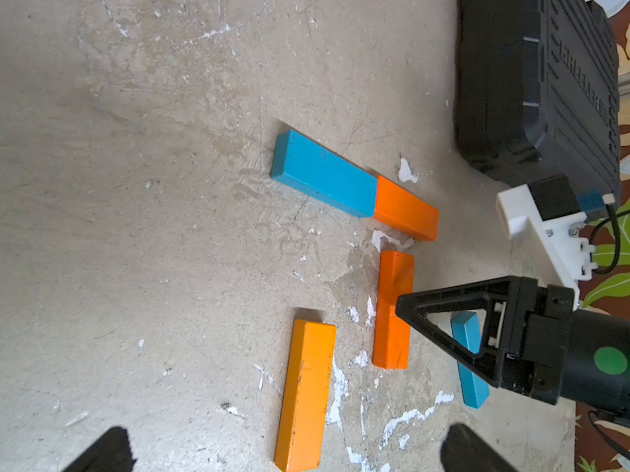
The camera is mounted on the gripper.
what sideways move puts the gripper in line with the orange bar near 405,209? 96 mm right
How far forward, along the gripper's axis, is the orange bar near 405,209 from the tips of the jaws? 214 mm
